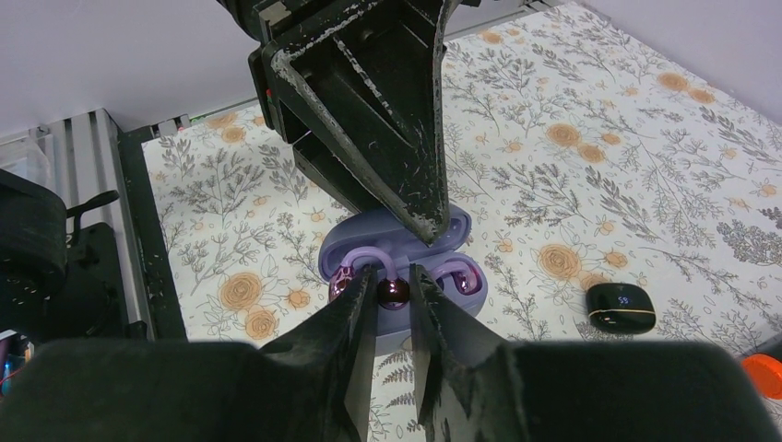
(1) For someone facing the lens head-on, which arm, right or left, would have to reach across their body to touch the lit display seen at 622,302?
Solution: right
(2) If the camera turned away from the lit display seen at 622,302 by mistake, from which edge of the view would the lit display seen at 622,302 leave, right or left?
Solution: right
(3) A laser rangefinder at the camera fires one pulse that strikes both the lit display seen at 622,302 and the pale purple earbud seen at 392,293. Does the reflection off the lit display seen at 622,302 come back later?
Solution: yes
